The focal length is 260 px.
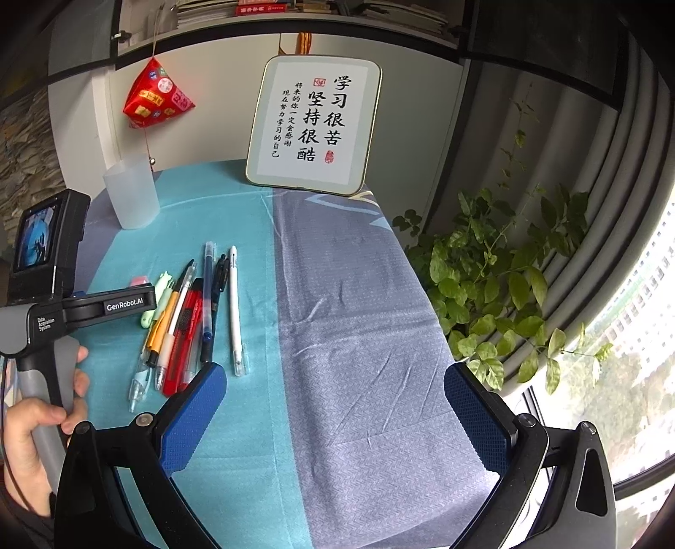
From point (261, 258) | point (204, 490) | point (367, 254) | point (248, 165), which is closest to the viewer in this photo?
point (204, 490)

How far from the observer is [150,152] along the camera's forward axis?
0.560 m

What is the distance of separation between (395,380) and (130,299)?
0.223 meters

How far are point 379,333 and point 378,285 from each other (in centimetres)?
6.0

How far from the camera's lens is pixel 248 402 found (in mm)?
172

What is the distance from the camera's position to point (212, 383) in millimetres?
96

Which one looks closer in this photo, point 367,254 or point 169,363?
point 169,363

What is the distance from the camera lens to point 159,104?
398 mm

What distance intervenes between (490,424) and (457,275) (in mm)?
492

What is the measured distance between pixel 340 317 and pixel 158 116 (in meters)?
0.678

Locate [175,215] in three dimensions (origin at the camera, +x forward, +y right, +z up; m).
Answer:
(0.324, -0.237, 0.108)

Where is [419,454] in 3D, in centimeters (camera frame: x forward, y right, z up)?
(15.5, 6.2, -12.1)

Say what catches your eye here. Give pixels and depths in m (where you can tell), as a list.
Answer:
- leafy plant (497, 279): 0.492 m
- red hanging ornament (156, 95)
- white pen (236, 311): 0.221 m
- pens (198, 313): 0.209 m
- framed calligraphy board (314, 127): 0.348 m

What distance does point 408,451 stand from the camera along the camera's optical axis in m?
0.156

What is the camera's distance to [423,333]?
0.746 ft

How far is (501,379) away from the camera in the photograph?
14.86 inches

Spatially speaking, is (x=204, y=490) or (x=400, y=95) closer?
(x=204, y=490)

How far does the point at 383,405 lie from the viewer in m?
0.181
